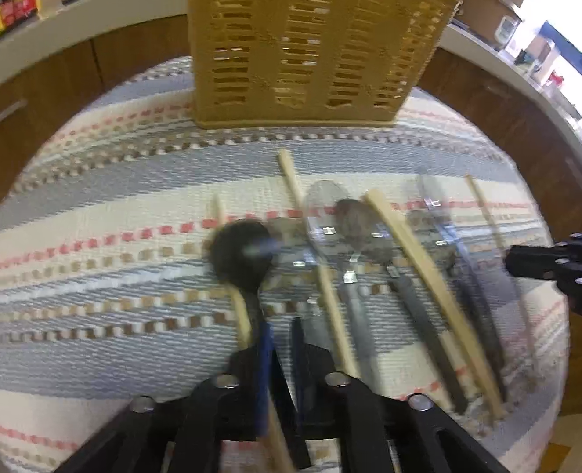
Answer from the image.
Looking at the point at x=468, y=82 and the point at x=272, y=64, the camera sits closer to the point at x=272, y=64.
The point at x=148, y=88 has a depth from the camera of 8.4 inches.
The vector from the point at x=454, y=409 to the point at x=468, y=82 has a length of 24.3 inches.
The distance from the camera to the point at x=251, y=98 is 7.0 inches.
How much farther the point at x=443, y=259 is than the point at x=454, y=409 from the camera: 2.0 inches.
The image puts the point at x=272, y=76 at a depth of 6.5 inches.
